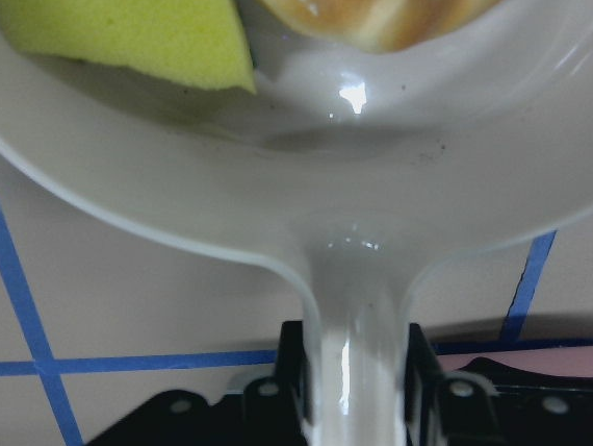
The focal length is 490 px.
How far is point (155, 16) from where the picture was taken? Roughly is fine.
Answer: about 143mm
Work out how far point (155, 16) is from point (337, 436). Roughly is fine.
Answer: about 133mm
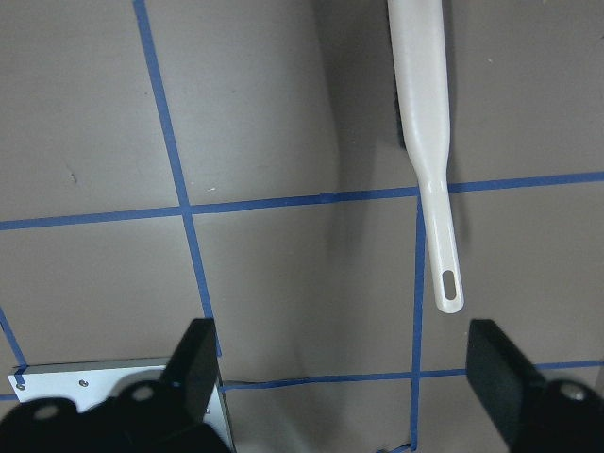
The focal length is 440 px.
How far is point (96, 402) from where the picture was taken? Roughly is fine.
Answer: about 558mm
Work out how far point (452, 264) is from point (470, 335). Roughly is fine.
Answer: about 249mm
